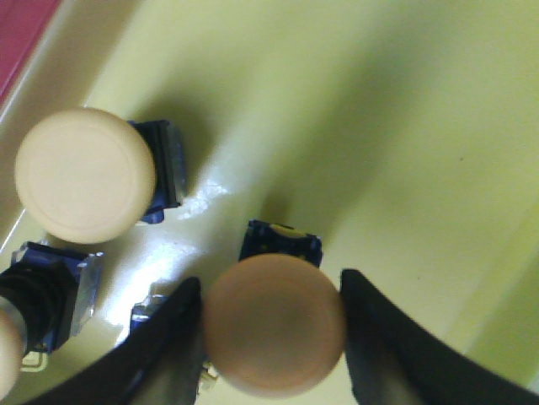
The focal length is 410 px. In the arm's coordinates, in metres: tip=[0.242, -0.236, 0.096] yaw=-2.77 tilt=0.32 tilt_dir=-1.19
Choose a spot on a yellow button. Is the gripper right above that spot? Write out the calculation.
Yellow button: at (85, 172)
Going straight down, the gripper lands at: (277, 306)
Error right in the picture ≈ -0.053 m
Error up in the picture ≈ 0.039 m
Picture right, in the arm's axes = (cos(yaw), sin(yaw)) = (cos(-2.77), sin(-2.77)) = (-0.932, -0.363)
Picture up, in the arm's axes = (-sin(yaw), cos(yaw)) = (0.363, -0.932)
Move = error right × picture right + error up × picture up = -0.053 × (-0.932, -0.363) + 0.039 × (0.363, -0.932) = (0.064, -0.017) m
Goal = tip + move = (0.242, -0.236) + (0.064, -0.017) = (0.306, -0.253) m
Distance to move = √(0.064² + (-0.017)²) = 0.066 m
Lined up (within 0.02 m)? 0.066 ≥ 0.02, so no
